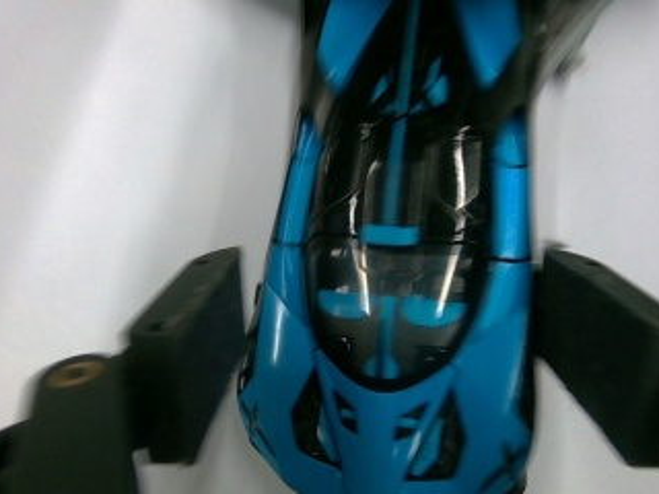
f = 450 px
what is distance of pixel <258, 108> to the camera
6.1 in or so.
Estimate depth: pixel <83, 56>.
I'd estimate 6.5 in.
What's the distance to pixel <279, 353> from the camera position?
That's 3.4 in.
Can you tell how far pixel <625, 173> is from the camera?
5.4 in or so.
